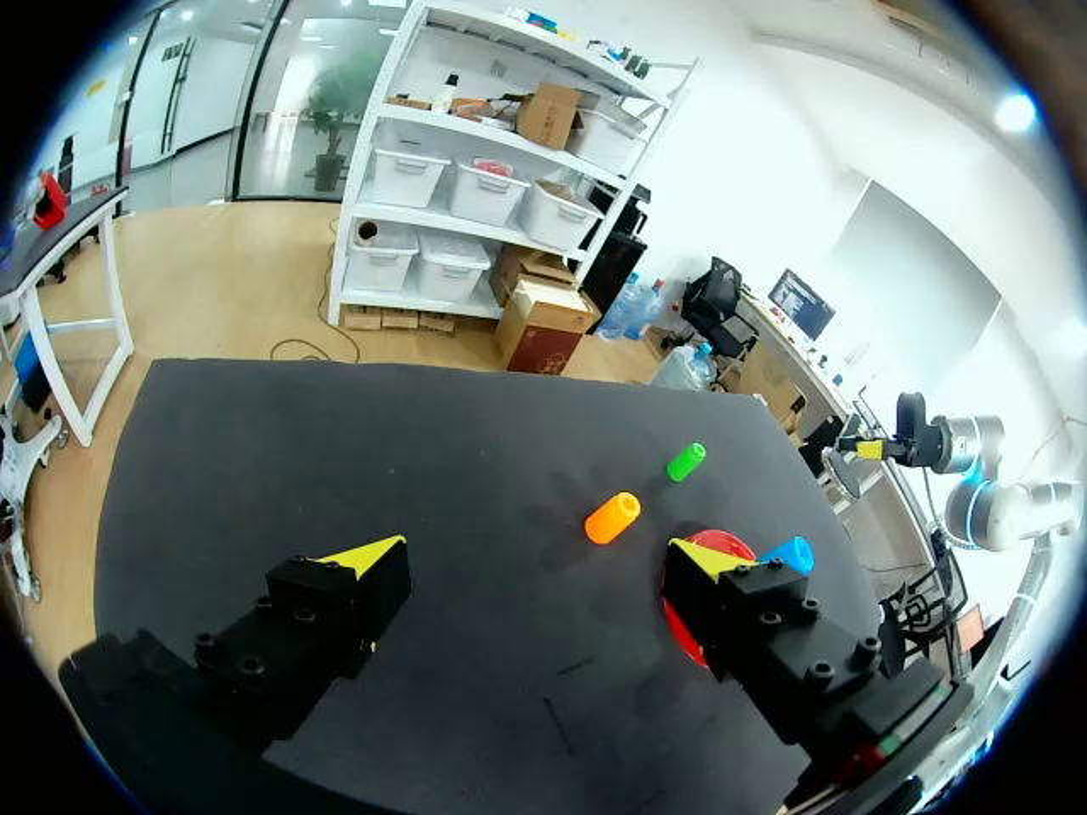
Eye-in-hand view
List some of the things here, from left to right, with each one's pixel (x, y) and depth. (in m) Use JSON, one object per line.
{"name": "white plastic storage bin", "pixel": [382, 264], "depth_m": 1.347}
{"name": "cardboard box", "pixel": [391, 318], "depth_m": 1.474}
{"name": "white plastic storage bin", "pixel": [406, 177], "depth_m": 1.127}
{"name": "white metal shelf", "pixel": [437, 216], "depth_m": 1.265}
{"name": "white plastic storage bin", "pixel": [452, 267], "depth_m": 1.473}
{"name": "white metal shelf", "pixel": [457, 123], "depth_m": 0.982}
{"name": "white plastic storage bin", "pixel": [478, 194], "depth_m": 1.297}
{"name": "white metal shelf", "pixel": [481, 303], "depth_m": 1.707}
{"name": "cardboard box", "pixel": [513, 264], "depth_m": 1.678}
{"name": "cardboard box", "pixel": [540, 328], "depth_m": 1.635}
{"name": "cardboard box", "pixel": [547, 118], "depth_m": 1.133}
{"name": "white plastic storage bin", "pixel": [552, 214], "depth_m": 1.426}
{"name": "white plastic storage bin", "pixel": [603, 140], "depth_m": 1.273}
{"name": "orange plastic cup", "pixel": [619, 511], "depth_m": 0.314}
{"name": "large plastic water bottle", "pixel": [620, 311], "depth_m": 2.382}
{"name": "large plastic water bottle", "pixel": [651, 304], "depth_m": 2.415}
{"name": "large plastic water bottle", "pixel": [688, 367], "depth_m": 1.933}
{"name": "black office chair", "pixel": [712, 299], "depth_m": 2.452}
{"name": "computer monitor", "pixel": [800, 304], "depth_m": 2.390}

